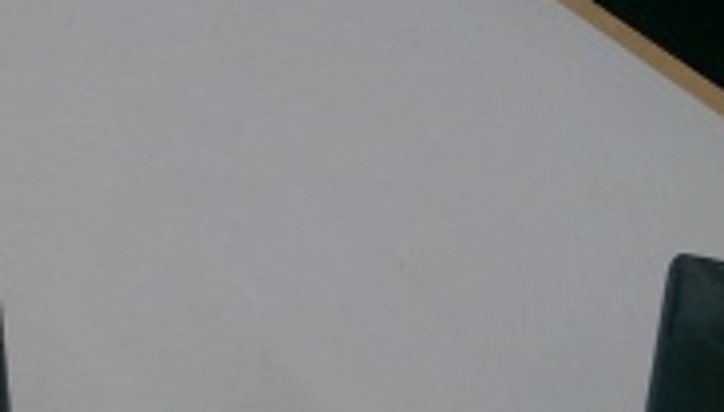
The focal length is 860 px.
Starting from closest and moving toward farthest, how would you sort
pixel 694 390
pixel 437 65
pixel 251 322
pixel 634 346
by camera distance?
1. pixel 694 390
2. pixel 251 322
3. pixel 634 346
4. pixel 437 65

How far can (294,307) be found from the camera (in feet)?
0.710

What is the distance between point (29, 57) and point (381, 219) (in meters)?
0.116

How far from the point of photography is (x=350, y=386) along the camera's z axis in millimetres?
204

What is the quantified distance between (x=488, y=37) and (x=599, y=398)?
20.4 centimetres

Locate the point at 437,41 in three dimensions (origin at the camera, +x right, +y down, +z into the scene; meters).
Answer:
(0.030, -0.068, 0.372)

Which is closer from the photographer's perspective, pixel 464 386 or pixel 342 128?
pixel 464 386

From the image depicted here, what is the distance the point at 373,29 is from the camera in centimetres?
35.7

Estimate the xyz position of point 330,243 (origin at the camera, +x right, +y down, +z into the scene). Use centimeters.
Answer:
(-0.9, 1.1, 24.1)

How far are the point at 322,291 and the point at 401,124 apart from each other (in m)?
0.100

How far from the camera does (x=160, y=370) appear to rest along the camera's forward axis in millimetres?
183

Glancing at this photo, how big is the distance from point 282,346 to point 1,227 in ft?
0.238

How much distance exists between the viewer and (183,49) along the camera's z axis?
0.289 metres

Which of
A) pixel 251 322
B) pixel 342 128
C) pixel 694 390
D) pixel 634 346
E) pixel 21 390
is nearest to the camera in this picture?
pixel 694 390

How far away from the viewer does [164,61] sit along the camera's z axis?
0.279m

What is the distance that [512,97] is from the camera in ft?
1.182

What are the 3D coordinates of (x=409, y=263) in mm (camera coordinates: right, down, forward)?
(13, 17, 250)

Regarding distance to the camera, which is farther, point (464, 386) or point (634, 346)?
point (634, 346)

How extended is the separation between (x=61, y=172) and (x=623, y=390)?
16.3 cm

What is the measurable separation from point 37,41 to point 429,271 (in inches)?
5.42

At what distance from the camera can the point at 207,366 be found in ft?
0.625

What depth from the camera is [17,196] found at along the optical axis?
205 millimetres

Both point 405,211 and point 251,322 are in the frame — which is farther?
point 405,211
